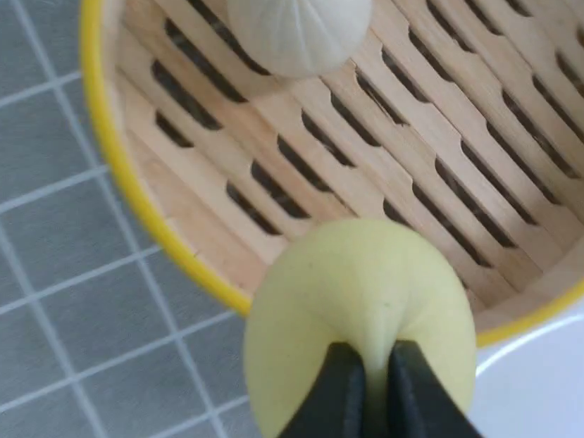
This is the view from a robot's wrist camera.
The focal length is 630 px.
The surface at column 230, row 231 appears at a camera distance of 9.6 in.
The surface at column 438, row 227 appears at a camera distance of 10.1 in.
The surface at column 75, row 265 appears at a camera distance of 10.9 in.
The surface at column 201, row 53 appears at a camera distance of 9.5 in.
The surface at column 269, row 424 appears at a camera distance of 4.9 in.
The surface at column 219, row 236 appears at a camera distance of 9.5 in.
